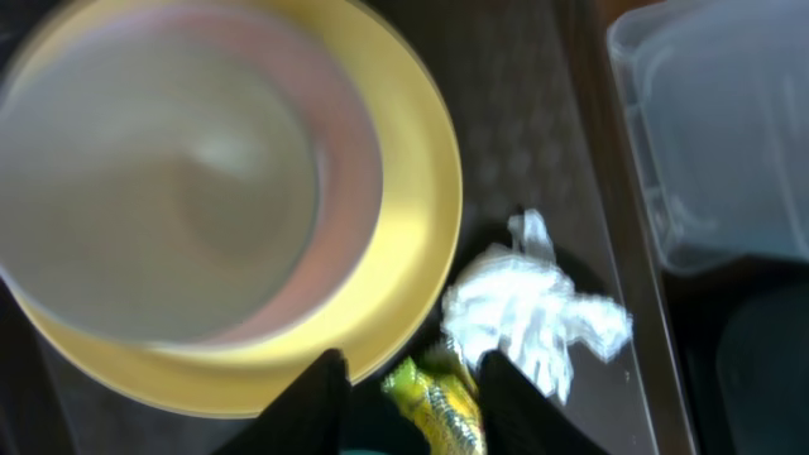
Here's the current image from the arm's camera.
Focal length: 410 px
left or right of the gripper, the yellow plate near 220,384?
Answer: left
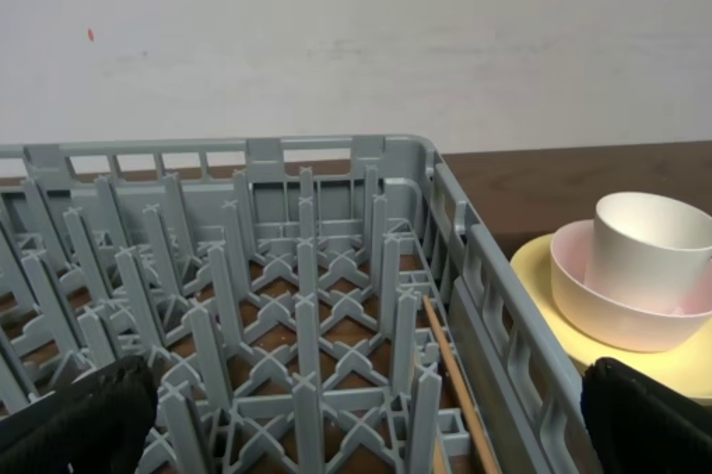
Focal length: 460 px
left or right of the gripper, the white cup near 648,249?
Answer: right
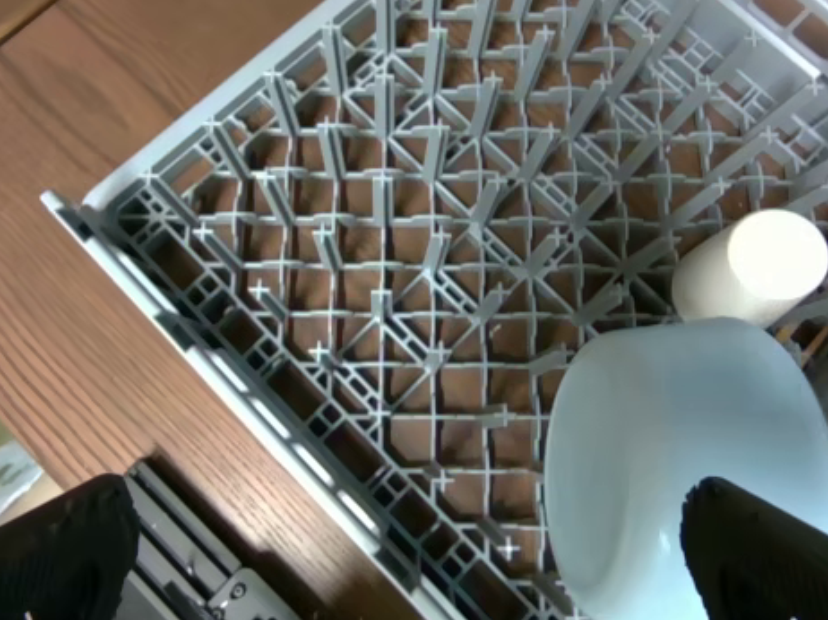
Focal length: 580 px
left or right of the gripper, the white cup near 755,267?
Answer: right
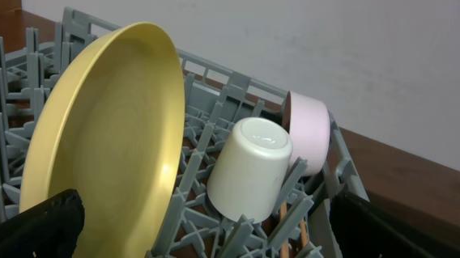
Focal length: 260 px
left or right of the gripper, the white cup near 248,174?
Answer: right
